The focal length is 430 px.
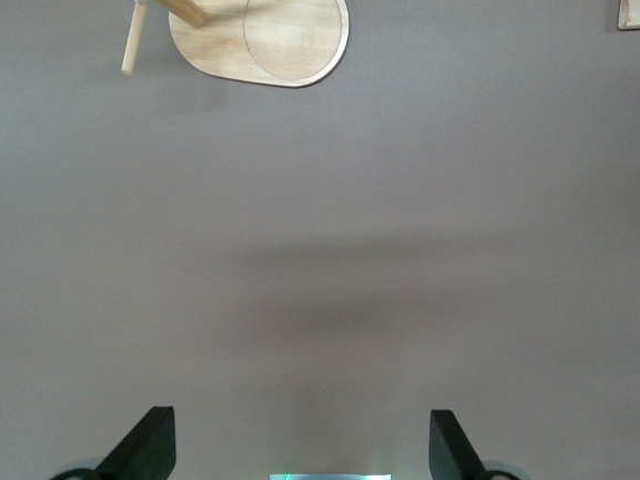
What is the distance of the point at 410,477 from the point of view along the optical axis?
0.667 meters

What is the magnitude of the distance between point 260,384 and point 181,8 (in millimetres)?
505

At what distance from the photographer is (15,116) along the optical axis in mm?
592

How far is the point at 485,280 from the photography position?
585mm

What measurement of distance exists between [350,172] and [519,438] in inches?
18.66

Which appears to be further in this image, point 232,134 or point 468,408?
point 468,408

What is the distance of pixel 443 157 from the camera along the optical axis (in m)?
0.554

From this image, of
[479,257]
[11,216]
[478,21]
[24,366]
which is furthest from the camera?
[24,366]

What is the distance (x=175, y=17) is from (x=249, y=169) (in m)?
0.201

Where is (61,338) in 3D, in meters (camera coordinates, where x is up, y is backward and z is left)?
(-0.151, -0.663, 0.394)

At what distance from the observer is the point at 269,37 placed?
0.534 m

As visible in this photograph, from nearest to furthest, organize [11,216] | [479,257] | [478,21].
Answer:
[478,21] → [479,257] → [11,216]

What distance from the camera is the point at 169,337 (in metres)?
0.646

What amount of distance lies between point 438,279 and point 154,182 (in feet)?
1.343

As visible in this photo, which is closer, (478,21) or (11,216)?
(478,21)

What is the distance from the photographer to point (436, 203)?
56.8cm

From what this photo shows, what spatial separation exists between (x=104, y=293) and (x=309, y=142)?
14.70 inches

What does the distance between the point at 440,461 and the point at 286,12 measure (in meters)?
0.528

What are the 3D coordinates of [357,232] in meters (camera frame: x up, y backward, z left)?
(0.010, -0.586, -0.052)

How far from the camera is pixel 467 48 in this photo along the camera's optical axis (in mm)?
523

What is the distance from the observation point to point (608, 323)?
1.911ft

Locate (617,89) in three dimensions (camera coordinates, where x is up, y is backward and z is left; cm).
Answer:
(18.3, -51.8, -36.1)

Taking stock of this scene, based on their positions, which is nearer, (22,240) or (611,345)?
(611,345)
